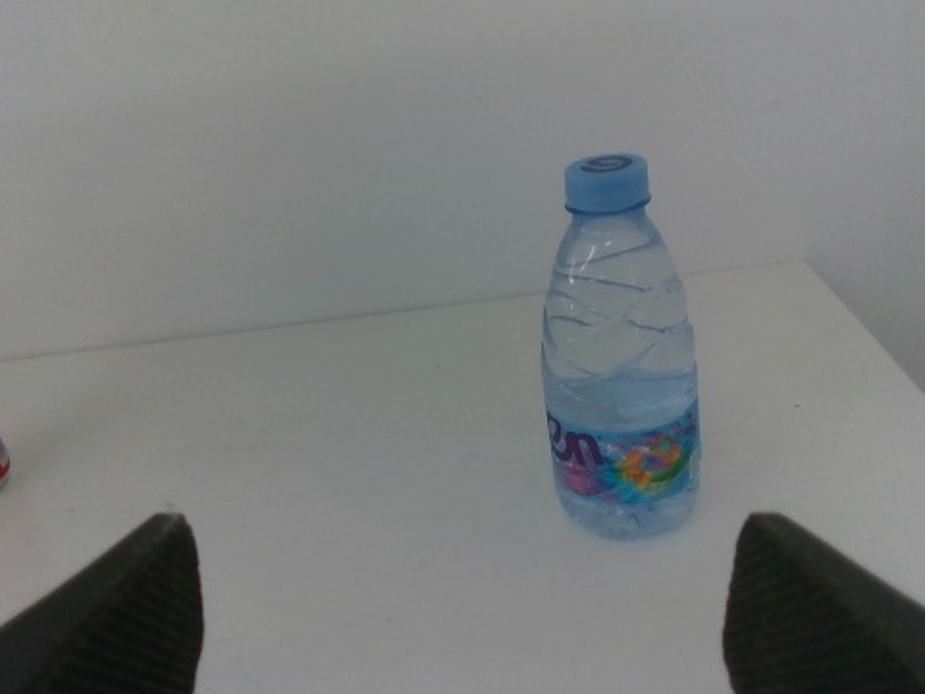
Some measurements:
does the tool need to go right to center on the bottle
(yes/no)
Yes.
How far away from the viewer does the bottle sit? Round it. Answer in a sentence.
Looking through the camera, the bottle is about 33 cm away.
